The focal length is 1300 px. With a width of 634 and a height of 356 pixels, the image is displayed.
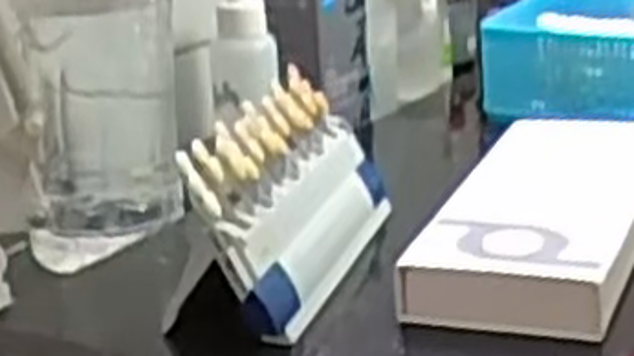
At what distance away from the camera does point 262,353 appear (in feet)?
1.82

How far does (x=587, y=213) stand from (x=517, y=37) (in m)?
0.17

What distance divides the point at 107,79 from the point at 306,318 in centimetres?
23.1

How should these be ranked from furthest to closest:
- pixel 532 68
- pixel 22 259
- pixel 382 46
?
pixel 382 46
pixel 532 68
pixel 22 259

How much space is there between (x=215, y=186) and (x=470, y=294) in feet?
0.39

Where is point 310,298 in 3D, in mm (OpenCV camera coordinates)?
(-3, 53, 572)

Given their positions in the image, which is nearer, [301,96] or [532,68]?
[301,96]

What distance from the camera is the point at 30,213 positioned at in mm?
613

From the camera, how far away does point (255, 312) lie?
546mm

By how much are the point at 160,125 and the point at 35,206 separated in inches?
6.53

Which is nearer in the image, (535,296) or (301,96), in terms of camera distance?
(535,296)

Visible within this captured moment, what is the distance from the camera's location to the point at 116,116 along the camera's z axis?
2.455 ft

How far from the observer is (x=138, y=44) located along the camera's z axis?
68.5cm

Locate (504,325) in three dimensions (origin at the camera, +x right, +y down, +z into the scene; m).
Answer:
(0.080, 0.063, 0.553)

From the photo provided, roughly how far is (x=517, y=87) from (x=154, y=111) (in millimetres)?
231

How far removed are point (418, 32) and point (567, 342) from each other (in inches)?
17.53

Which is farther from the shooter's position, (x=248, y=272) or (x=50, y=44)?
(x=50, y=44)

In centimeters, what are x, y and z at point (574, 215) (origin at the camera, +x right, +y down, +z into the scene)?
(13.6, 2.0, 68.3)

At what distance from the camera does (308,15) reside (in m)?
0.81

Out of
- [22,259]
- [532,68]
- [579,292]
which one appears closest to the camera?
[579,292]

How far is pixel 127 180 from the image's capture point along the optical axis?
29.23 inches

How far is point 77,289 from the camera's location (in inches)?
26.52

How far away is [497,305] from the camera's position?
1.808 ft
